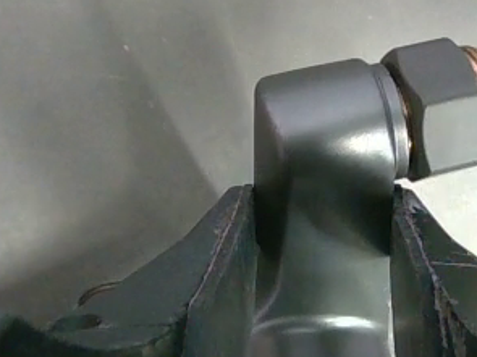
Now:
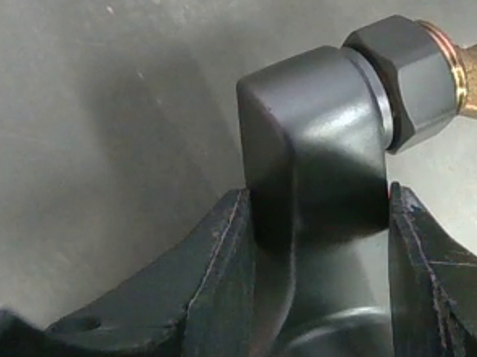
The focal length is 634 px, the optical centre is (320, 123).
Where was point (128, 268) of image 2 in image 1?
[134, 269]
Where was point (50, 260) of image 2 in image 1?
[68, 260]
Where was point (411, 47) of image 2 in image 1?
moved
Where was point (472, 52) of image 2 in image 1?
moved
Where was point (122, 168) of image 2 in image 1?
[131, 182]
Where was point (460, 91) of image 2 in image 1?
moved
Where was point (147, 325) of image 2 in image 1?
on the gripper
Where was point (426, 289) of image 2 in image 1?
on the gripper
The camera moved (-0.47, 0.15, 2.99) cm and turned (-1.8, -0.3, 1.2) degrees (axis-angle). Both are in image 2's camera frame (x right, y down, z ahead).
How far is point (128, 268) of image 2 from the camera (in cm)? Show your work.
In image 1: (134, 269)
Lens distortion: small
Corrected for the turn = (134, 269) rotated by (1.8, 0.3, -1.2) degrees = (142, 252)
Disparity in y = 252 − 268 = -16 px
Pixels from centre = 252 − 123 = 129 px
Depth = (focal length × move down − pixels from centre × move ahead) ÷ disparity = (634 × 0.15 − 129 × 2.99) ÷ (-16) = (95.1 − 385.71) ÷ (-16) = -290.61 ÷ (-16) = 18.2 cm
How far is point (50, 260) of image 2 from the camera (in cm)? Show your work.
In image 1: (68, 260)
Lens distortion: small
Corrected for the turn = (68, 260) rotated by (1.8, 0.3, -1.2) degrees = (76, 244)
Disparity in x = 76 − 50 = 26 px
Pixels from centre = 76 − 320 = -244 px
Depth = (focal length × move right − pixels from centre × move ahead) ÷ disparity = (634 × (-0.47) − (-244) × 2.99) ÷ 26 = (-297.98 − (-729.56)) ÷ 26 = 431.58 ÷ 26 = 16.6 cm
